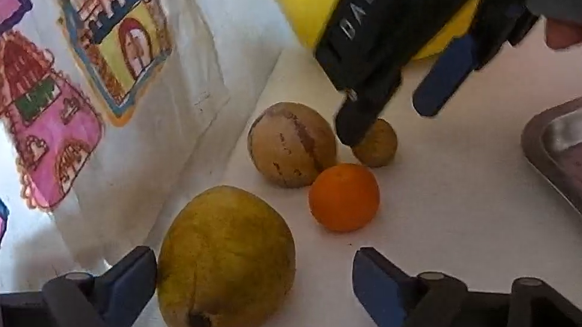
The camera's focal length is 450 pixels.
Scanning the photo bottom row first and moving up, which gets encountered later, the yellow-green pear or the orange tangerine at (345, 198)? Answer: the orange tangerine
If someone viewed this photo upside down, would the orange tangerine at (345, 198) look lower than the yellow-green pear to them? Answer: yes
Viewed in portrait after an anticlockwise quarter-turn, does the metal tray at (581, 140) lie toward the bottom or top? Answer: top
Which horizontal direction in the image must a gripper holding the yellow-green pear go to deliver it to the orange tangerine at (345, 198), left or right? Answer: right
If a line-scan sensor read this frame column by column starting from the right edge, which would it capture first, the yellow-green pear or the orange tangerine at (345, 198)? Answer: the orange tangerine
